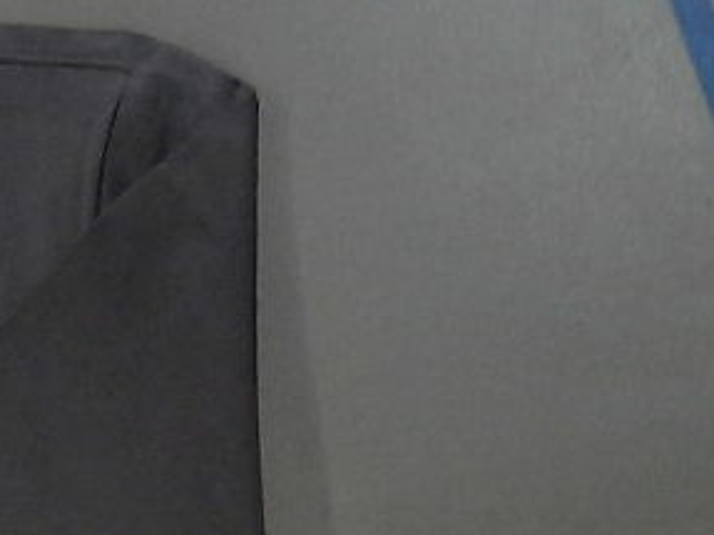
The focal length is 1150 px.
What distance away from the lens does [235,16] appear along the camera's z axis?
0.375 meters

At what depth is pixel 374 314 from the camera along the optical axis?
0.339m

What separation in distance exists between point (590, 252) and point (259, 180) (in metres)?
0.101

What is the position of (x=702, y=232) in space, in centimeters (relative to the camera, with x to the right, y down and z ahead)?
(9.2, -0.9, 32.7)

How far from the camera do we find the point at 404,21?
362 millimetres

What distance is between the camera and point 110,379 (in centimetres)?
34.8

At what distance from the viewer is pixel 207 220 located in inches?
13.91

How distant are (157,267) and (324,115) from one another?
0.069 meters

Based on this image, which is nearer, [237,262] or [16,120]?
[237,262]

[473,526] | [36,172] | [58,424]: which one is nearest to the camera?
[473,526]

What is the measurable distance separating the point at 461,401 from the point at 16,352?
0.464ft

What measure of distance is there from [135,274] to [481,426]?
0.116m

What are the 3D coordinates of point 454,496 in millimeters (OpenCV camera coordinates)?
(27, 63, 320)

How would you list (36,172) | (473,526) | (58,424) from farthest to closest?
(36,172) → (58,424) → (473,526)

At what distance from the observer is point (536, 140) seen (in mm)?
343

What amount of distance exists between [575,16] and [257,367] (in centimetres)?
13.7

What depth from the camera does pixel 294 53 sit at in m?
0.367

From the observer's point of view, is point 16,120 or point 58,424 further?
point 16,120

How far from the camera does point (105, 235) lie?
36.1 cm

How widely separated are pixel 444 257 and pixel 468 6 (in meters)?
0.078

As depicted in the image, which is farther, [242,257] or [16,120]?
[16,120]

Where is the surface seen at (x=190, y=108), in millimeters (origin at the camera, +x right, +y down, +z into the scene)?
(-53, -51, 367)

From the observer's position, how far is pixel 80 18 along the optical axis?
0.388m
